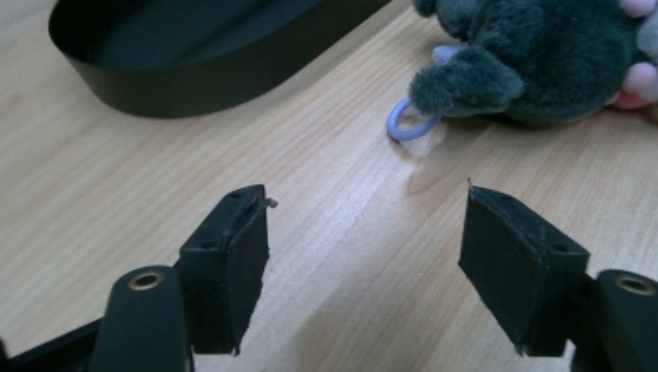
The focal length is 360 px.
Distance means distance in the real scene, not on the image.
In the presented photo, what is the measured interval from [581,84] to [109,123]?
217 mm

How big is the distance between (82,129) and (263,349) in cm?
15.3

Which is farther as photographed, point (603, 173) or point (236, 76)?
point (236, 76)

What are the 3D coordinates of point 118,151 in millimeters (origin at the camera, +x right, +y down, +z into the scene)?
(-103, -17, 179)

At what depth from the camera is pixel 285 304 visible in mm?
127

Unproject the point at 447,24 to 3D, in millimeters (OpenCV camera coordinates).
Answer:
(58, -79, 177)

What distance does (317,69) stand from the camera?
201 millimetres

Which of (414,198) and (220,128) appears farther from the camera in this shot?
(220,128)

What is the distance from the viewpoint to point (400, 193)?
0.490 ft

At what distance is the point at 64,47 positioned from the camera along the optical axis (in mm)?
194

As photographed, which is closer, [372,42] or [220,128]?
[220,128]

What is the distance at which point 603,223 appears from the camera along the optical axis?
13.3 cm

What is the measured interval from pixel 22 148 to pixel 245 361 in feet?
0.543

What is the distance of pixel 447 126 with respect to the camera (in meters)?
0.168

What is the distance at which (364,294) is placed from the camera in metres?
0.126

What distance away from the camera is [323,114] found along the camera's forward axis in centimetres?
18.1

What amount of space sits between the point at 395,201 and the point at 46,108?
0.201 meters

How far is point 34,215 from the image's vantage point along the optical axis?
160mm

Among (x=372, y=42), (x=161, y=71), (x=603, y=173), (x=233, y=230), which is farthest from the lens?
(x=372, y=42)

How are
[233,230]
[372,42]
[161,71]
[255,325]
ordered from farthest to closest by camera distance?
[372,42] > [161,71] > [255,325] > [233,230]

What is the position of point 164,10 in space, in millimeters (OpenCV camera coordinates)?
(-112, -119, 249)

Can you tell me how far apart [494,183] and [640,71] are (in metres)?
0.065

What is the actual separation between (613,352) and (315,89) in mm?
165
